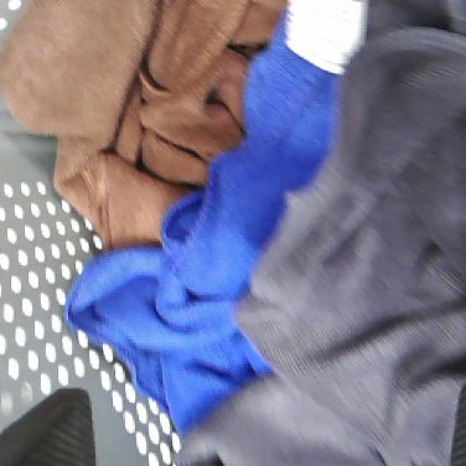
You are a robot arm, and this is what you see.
<question>For someone looking through this camera's viewfinder, is the small white tag at pixel (325, 30) on their left or right?
A) right
B) left</question>
<answer>A)</answer>
<question>Pushing the brown cloth at pixel (134, 81) leftward: does that bring it nearer the image centre?
A) no
B) yes</question>
<answer>A)</answer>
